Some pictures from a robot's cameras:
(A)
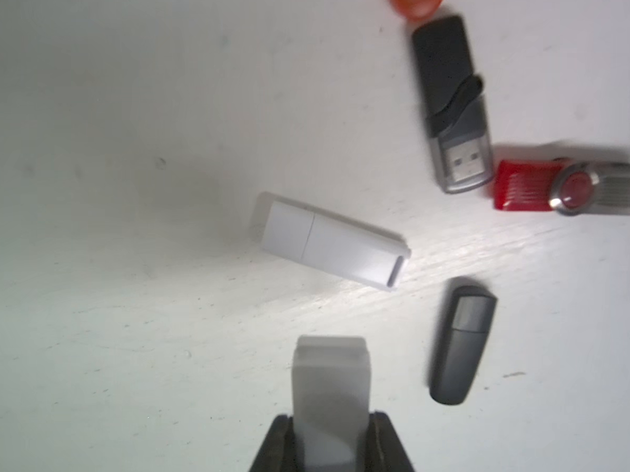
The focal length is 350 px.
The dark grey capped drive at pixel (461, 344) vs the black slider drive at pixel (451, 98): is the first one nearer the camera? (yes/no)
No
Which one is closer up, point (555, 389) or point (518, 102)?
Point (518, 102)
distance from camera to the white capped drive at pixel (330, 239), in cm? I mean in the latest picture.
About 13.3 centimeters
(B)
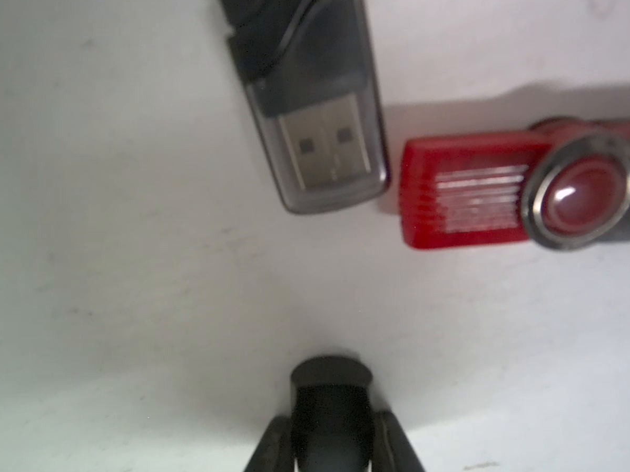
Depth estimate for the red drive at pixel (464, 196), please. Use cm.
About 5.4 centimeters
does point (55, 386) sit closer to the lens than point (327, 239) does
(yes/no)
No
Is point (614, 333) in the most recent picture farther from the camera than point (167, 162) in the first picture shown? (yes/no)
No
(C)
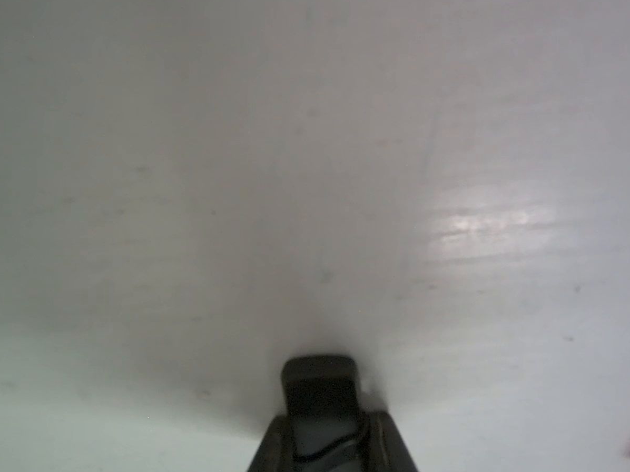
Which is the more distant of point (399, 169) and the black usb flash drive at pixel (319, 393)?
The black usb flash drive at pixel (319, 393)
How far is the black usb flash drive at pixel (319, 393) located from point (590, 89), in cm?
About 6.7 centimeters
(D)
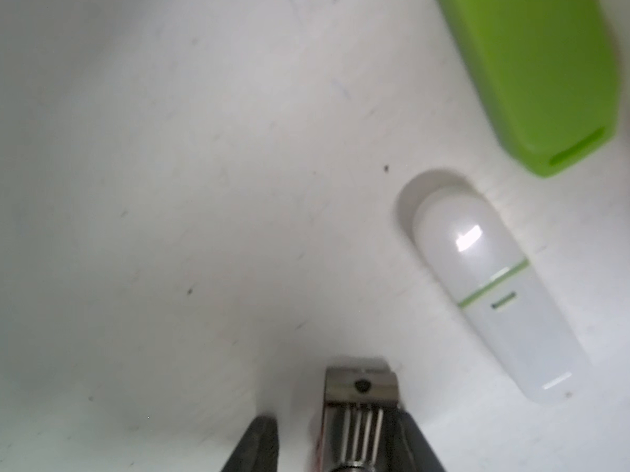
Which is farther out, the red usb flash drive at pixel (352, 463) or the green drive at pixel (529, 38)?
The red usb flash drive
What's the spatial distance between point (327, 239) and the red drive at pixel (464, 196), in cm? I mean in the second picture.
About 2.7 centimeters
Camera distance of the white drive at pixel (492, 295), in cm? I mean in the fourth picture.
About 6.9 centimeters
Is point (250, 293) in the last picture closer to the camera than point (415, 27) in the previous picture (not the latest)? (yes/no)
No
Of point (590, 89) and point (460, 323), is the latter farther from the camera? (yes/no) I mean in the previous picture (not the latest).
Yes
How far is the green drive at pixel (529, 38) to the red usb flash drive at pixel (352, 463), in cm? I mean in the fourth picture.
About 8.5 centimeters
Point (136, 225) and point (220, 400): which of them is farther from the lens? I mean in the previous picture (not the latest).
Point (220, 400)
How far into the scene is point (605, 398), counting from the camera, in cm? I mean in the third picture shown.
About 7.7 centimeters
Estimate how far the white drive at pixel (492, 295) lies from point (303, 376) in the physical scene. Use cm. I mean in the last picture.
About 4.8 centimeters
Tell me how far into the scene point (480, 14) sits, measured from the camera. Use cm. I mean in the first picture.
About 11.3 centimeters
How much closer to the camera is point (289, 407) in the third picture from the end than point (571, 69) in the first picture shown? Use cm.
2.4 centimeters
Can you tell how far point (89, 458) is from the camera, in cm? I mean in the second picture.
About 10.7 centimeters
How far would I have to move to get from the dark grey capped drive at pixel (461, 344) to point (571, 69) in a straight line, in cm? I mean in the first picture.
About 10.4 centimeters
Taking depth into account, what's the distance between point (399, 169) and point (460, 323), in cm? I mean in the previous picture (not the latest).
About 3.3 centimeters
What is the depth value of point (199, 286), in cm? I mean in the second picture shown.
About 7.6 centimeters
